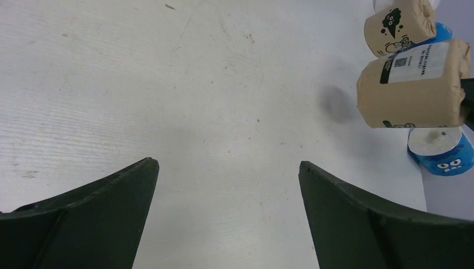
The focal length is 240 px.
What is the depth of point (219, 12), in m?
0.338
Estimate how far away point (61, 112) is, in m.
0.215
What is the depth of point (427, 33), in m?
0.517
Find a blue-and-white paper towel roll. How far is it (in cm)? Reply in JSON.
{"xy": [440, 145], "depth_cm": 55.9}
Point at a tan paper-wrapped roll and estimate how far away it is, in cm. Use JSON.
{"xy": [410, 92], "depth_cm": 31.1}
